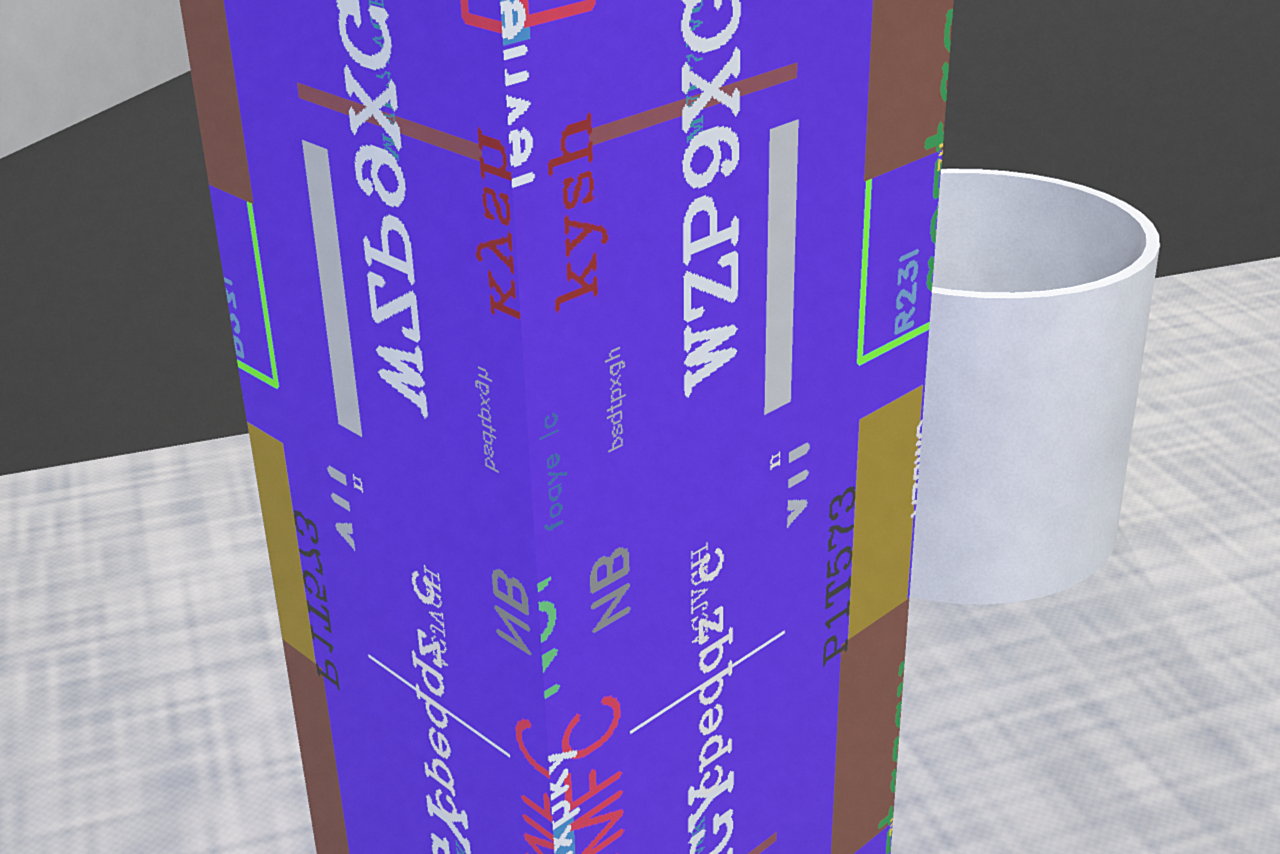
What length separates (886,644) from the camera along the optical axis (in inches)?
10.02

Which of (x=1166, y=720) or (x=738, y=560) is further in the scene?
(x=1166, y=720)

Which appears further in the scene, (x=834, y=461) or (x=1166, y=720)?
(x=1166, y=720)

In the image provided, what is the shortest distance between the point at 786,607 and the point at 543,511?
5.8cm

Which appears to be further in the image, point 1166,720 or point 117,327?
point 117,327

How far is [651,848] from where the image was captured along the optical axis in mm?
225

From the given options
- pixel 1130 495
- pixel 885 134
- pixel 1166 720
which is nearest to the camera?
pixel 885 134

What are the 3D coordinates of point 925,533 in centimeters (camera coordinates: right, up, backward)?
(7.1, -2.6, -39.1)

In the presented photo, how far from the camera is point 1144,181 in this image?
9.100 feet

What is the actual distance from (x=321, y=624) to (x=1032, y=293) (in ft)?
0.64

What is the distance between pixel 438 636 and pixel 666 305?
5.7cm

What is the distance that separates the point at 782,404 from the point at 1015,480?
0.605 feet

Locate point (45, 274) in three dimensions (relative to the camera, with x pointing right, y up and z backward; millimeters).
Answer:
(-947, 243, -2510)

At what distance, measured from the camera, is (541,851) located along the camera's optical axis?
21.2 centimetres

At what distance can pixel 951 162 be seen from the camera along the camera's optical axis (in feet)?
9.46

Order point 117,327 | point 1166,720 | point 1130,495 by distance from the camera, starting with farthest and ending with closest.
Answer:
point 117,327 > point 1130,495 > point 1166,720

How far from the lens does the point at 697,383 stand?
0.20m

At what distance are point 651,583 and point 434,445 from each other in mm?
34

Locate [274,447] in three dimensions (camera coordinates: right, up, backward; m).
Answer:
(-0.053, -0.003, -0.227)

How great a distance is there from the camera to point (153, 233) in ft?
8.72

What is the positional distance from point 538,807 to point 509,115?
0.09 metres

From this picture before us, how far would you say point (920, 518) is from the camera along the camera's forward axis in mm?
390

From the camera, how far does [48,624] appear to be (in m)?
0.40
